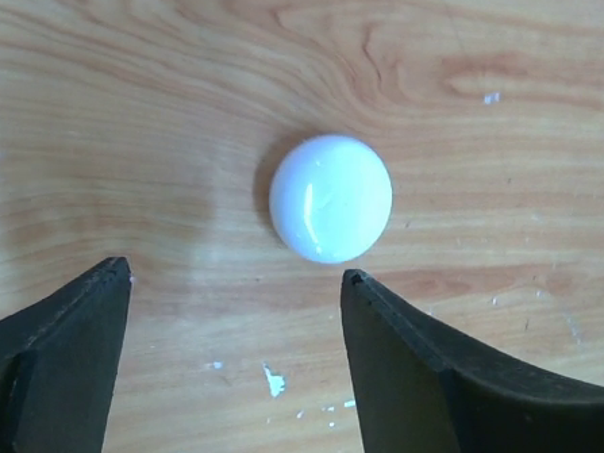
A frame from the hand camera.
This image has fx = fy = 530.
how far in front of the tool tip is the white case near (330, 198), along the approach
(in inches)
1.9 inches
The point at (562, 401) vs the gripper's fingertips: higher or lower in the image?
lower
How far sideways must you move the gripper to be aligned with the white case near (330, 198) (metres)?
right: 0.035 metres
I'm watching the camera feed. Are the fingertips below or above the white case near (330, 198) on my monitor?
below
